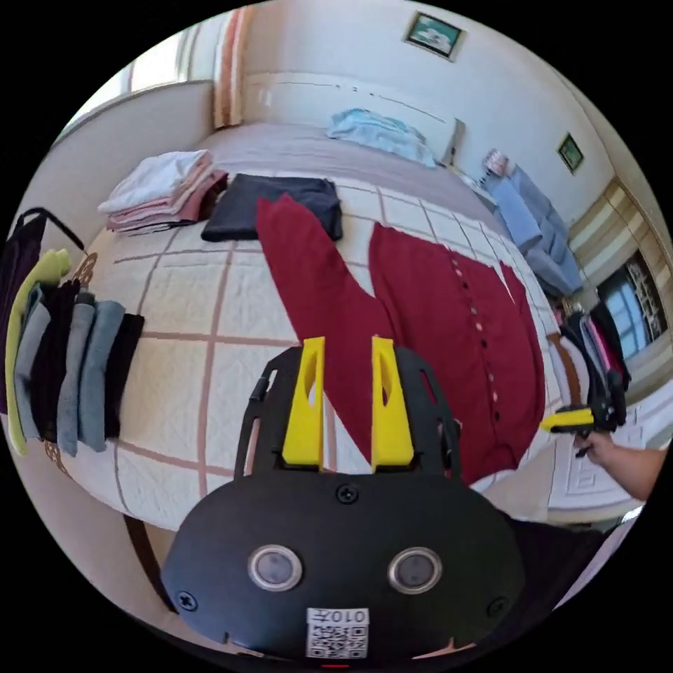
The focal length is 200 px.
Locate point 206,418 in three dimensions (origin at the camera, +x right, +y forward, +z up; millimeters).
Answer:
(-199, 243, -114)

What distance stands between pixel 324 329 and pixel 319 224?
0.794 ft

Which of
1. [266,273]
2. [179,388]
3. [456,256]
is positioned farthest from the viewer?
[456,256]

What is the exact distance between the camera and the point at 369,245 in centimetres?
44.6

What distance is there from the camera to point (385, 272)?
0.423 metres

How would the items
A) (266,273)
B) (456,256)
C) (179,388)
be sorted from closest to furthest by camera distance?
1. (179,388)
2. (266,273)
3. (456,256)

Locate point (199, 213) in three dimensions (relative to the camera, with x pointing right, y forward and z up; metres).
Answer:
(-0.345, 0.346, 0.321)

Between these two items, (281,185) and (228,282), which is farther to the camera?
(281,185)

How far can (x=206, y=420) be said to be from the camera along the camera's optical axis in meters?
0.242

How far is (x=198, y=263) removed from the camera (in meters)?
0.325

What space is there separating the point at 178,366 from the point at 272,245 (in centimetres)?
28.8

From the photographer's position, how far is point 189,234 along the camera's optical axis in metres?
0.348

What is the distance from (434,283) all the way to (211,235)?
546mm

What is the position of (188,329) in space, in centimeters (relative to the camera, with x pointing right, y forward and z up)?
(-26.1, 28.0, 2.3)

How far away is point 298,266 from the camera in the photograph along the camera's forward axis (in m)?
0.354

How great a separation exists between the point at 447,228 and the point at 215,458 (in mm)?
935

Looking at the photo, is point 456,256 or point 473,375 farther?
point 456,256

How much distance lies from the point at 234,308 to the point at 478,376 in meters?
0.521

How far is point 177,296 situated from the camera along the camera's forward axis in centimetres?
29.4

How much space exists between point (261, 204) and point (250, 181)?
15.7 centimetres

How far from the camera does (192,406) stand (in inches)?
9.56

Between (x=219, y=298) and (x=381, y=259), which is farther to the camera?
(x=381, y=259)

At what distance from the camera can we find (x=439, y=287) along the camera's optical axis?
1.468 feet
